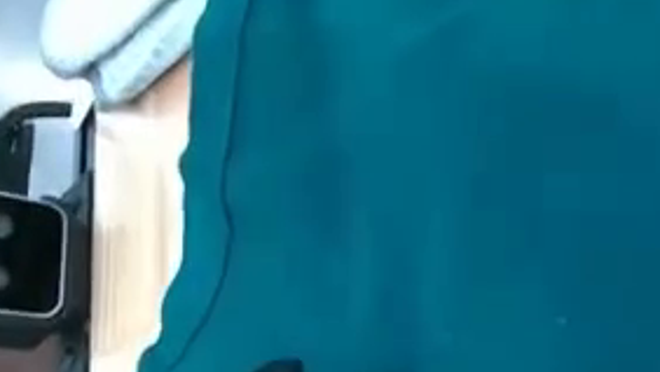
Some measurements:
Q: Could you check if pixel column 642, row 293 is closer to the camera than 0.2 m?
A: Yes
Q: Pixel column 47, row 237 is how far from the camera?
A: The depth is 0.277 m.
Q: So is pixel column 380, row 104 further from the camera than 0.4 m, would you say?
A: No
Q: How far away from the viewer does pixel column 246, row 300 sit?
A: About 0.176 m.
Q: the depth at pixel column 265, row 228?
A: It's about 0.175 m away.
